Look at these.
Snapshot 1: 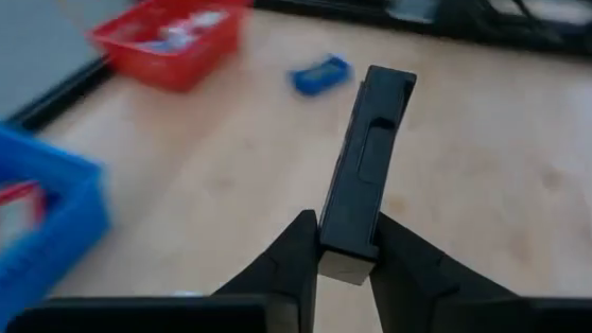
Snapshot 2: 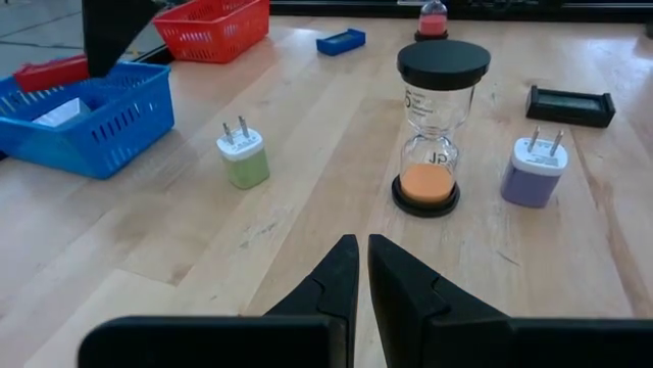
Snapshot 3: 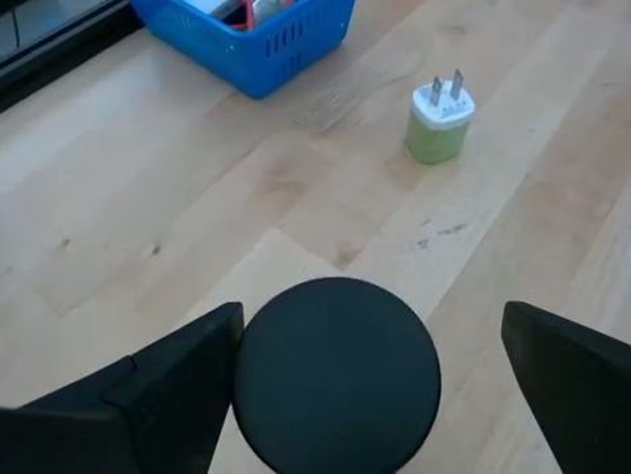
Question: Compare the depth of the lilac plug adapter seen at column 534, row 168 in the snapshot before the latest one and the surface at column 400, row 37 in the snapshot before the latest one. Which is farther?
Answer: The surface at column 400, row 37 in the snapshot before the latest one

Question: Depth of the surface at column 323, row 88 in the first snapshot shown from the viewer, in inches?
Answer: 14.1 inches

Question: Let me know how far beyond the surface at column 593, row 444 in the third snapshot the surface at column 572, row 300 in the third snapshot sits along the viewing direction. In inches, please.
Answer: 5.0 inches

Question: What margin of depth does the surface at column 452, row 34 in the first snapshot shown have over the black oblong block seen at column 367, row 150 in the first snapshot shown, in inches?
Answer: 12.8 inches

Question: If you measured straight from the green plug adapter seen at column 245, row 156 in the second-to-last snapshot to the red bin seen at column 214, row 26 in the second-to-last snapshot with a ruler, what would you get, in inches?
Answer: 10.5 inches

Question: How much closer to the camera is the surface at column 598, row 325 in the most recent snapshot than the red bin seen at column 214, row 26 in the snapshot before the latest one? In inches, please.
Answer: 8.7 inches

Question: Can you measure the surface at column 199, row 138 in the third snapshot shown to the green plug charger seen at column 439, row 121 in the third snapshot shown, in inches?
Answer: 5.7 inches

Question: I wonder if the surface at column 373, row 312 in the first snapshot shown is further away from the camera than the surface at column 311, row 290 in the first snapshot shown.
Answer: Yes

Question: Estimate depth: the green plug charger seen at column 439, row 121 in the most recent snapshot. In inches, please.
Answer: 8.7 inches

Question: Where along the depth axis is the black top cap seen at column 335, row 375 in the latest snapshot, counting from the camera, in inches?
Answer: 3.5 inches

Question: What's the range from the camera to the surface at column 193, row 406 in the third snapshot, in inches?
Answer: 3.1 inches

